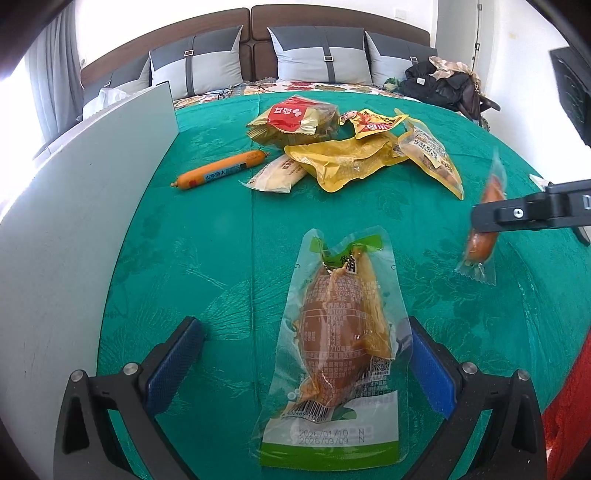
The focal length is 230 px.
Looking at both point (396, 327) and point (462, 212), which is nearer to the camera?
point (396, 327)

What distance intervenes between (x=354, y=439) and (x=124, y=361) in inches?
5.13

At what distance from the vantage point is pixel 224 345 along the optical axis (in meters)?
0.106

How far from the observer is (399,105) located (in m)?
0.443

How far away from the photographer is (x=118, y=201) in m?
0.147

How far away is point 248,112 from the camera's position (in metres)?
0.354

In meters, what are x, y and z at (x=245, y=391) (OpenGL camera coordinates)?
(-0.025, -0.065, -0.092)

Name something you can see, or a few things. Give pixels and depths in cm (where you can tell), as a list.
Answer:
- green-labelled vacuum pack (340, 332): 8.7 cm
- green cloth (207, 236): 15.5 cm
- wrapped sausage (482, 236): 10.9 cm
- white board (74, 221)

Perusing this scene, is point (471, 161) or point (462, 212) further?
point (471, 161)

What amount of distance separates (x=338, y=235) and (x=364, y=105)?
1.359ft

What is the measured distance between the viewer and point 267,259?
0.141 m

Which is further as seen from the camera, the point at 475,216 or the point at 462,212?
the point at 462,212

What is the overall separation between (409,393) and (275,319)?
0.264 ft

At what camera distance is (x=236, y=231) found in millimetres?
157

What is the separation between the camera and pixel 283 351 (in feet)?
0.338

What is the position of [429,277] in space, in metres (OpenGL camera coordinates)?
(0.086, -0.015, -0.131)

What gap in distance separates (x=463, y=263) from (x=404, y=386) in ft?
0.340

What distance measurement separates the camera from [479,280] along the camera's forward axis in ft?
0.420
